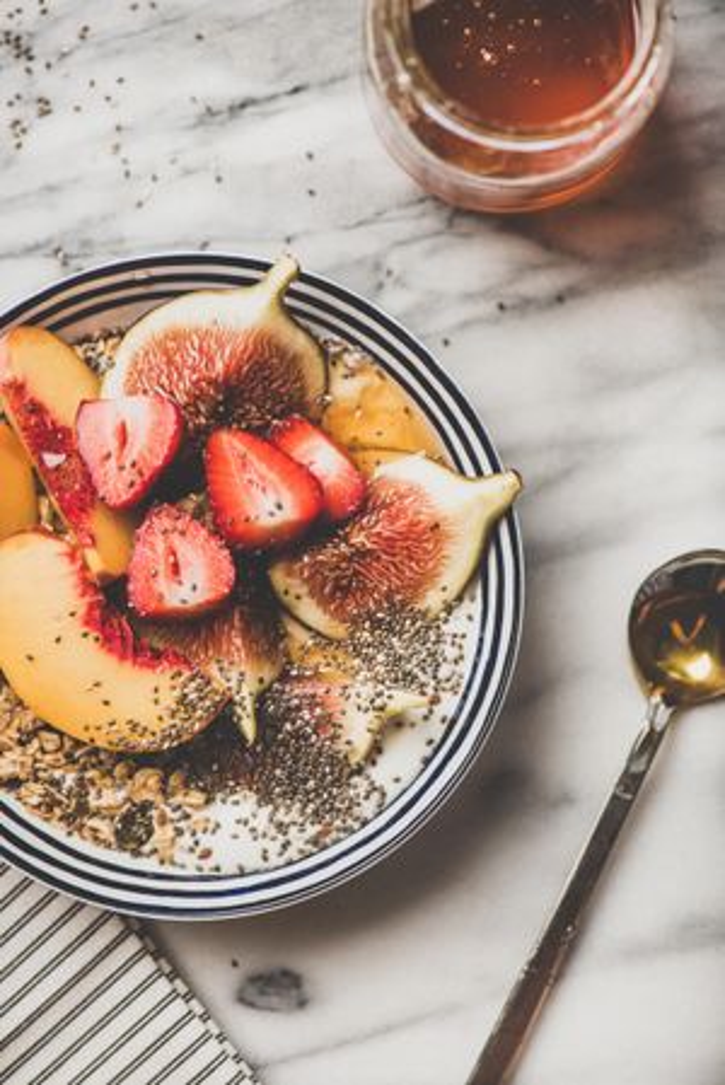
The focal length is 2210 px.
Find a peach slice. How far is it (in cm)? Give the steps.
Pixel: (373, 409)
Endpoints: (329, 375), (441, 457)
Apparent size = √((441 − 329)² + (457 − 375)²) = 139 px
Real size ≈ 3.3 cm
Depth = focal length × real size ÷ apparent size = 2210 × 3.3 ÷ 139 = 52.5 cm
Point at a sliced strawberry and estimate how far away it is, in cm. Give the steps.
Pixel: (257, 491)
Endpoints: (211, 436), (298, 537)
Apparent size = √((298 − 211)² + (537 − 436)²) = 133 px
Real size ≈ 3.1 cm
Depth = focal length × real size ÷ apparent size = 2210 × 3.1 ÷ 133 = 51.5 cm
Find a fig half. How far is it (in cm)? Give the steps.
Pixel: (397, 547)
Endpoints: (291, 610), (518, 477)
Apparent size = √((518 − 291)² + (610 − 477)²) = 263 px
Real size ≈ 6.3 cm
Depth = focal length × real size ÷ apparent size = 2210 × 6.3 ÷ 263 = 52.9 cm
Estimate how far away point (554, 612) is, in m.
0.55
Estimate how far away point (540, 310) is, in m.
0.55
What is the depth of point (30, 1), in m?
0.55
